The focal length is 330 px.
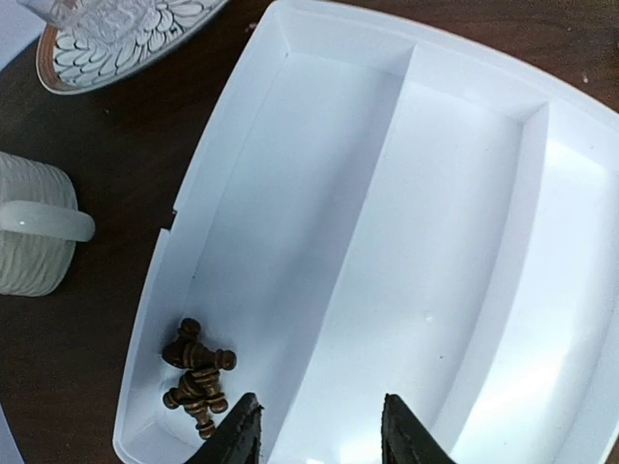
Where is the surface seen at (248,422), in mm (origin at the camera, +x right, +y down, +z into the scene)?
(-19, 50, 78)

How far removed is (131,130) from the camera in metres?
0.195

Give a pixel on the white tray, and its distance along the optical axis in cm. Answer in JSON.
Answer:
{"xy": [445, 242], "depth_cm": 16.4}

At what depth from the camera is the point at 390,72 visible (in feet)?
0.566

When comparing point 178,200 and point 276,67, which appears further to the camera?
point 276,67

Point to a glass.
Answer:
[126,30]

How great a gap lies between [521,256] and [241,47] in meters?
0.222

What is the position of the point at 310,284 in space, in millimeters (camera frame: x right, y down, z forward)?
(-4, 22, 169)

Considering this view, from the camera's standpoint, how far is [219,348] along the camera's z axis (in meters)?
0.170

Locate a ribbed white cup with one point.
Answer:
(33, 238)

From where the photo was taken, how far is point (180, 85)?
7.65 inches

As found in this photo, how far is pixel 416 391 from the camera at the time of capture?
158 millimetres

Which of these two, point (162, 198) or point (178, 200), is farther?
point (162, 198)

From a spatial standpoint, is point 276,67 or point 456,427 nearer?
point 456,427

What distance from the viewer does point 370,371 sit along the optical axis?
0.161m

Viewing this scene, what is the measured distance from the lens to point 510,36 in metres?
0.176

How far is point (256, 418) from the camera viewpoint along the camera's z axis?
0.090 metres

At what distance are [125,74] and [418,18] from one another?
0.646 feet

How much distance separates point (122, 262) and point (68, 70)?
0.171 m

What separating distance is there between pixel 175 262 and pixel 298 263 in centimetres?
6.4
